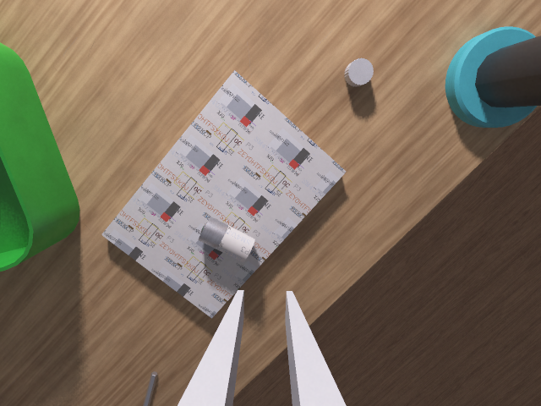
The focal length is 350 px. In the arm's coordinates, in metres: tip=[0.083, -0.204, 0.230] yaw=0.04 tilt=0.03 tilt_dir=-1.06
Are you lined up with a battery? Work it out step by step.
Battery: at (226, 239)
Going straight down, the gripper lands at: (264, 213)
Error right in the image ≈ -0.035 m
Error up in the image ≈ -0.021 m
Image right, in the arm's axes = (cos(yaw), sin(yaw)) = (cos(0.04), sin(0.04)) = (0.999, 0.040)
Image up, in the arm's axes = (-sin(yaw), cos(yaw)) = (-0.040, 0.999)
Move = error right × image right + error up × image up = -0.035 × (0.999, 0.040) + (-0.021) × (-0.040, 0.999) = (-0.034, -0.022) m
Goal = tip + move = (0.083, -0.204) + (-0.034, -0.022) = (0.049, -0.226) m
Length of the move = √((-0.034)² + (-0.022)²) = 0.040 m
Lined up (within 0.02 m)? 0.040 ≥ 0.02, so no
